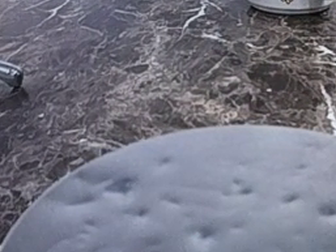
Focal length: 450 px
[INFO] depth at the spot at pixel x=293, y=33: 0.348 m
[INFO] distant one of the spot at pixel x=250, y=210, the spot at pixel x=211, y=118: the spot at pixel x=211, y=118
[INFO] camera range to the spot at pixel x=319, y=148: 0.087 m
